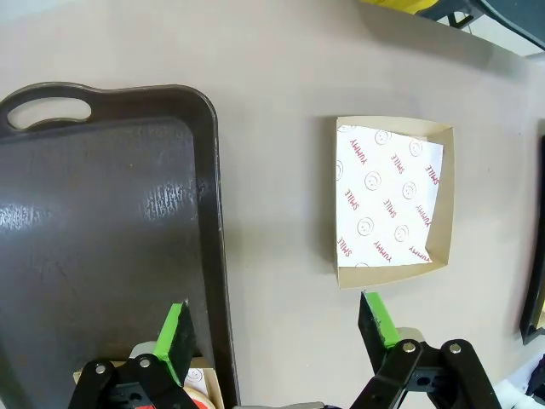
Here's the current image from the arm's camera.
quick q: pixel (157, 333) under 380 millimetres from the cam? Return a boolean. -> true
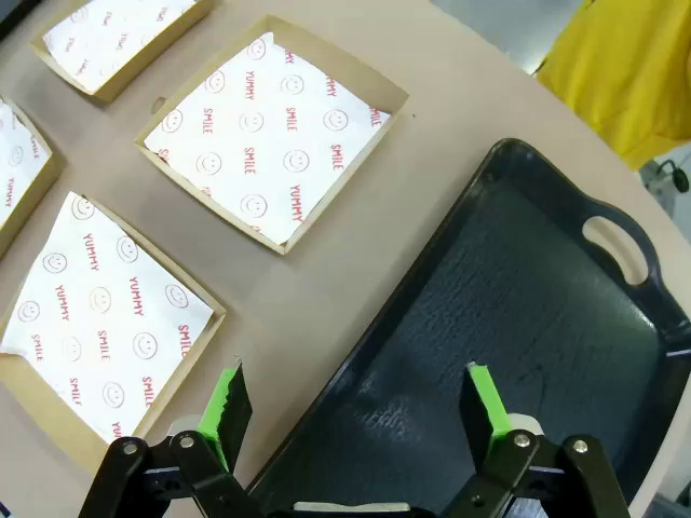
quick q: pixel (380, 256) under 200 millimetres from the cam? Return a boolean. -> false
